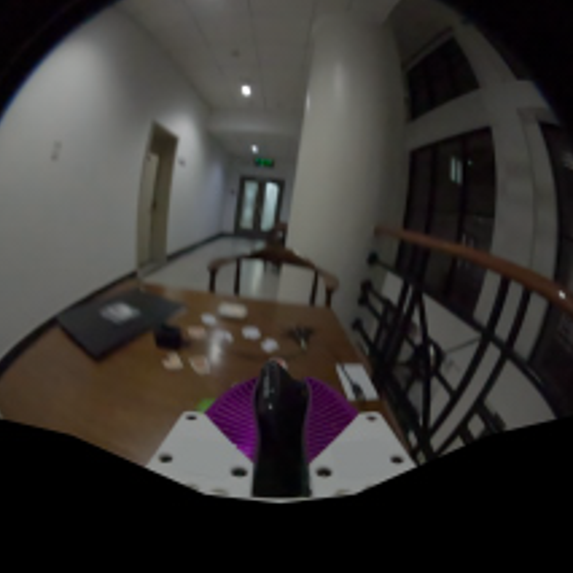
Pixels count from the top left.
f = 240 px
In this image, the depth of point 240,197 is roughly 20.5 feet.
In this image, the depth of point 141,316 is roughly 1.6 feet.
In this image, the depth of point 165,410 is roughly 0.9 feet.
